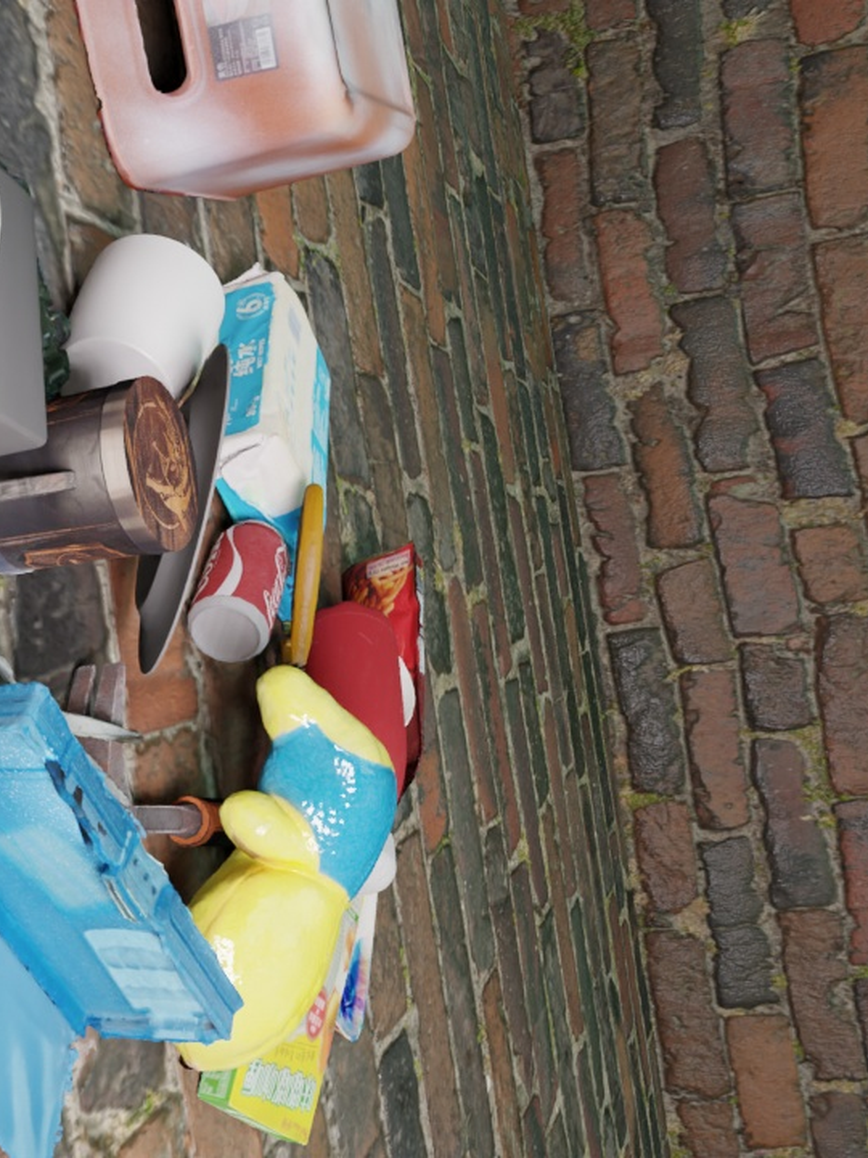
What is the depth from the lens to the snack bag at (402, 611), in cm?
121.7
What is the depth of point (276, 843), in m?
0.767
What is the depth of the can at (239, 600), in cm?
96.4
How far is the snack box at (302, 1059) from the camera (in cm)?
93.4
